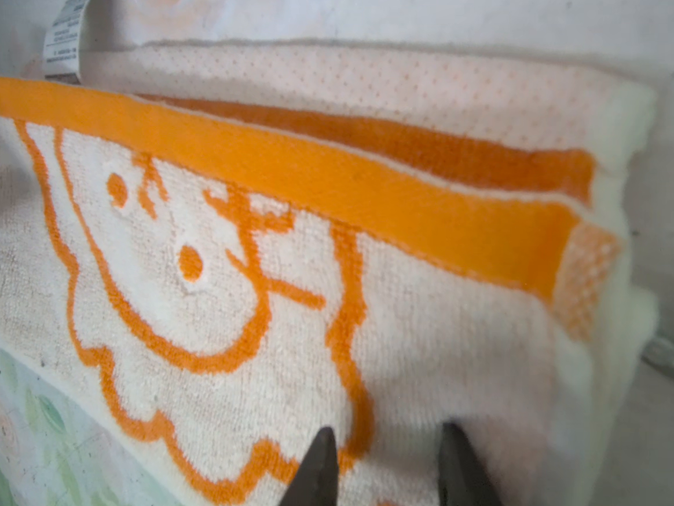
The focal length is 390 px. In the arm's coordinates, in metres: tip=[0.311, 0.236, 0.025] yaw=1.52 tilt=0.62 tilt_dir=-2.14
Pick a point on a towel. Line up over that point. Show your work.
Towel: pixel (289, 239)
Going straight down, the gripper lands at: (384, 447)
Error right in the image ≈ -0.026 m
Error up in the image ≈ 0.046 m
Image right, in the arm's axes = (cos(yaw), sin(yaw)) = (cos(1.52), sin(1.52)) = (0.051, 0.999)
Image up, in the arm's axes = (-sin(yaw), cos(yaw)) = (-0.999, 0.051)
Move = error right · image right + error up · image up = -0.026 · (0.051, 0.999) + 0.046 · (-0.999, 0.051) = (-0.047, -0.024) m
Target = tip + move = (0.311, 0.236) + (-0.047, -0.024) = (0.264, 0.212) m
Length of the move = √((-0.047)² + (-0.024)²) = 0.053 m
Already lined up (within 0.02 m)? 0.053 ≥ 0.02, so no
